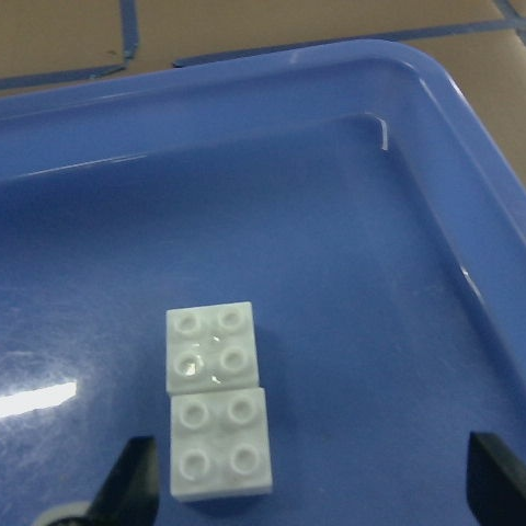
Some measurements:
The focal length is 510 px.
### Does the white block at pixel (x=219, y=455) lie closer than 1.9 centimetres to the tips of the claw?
no

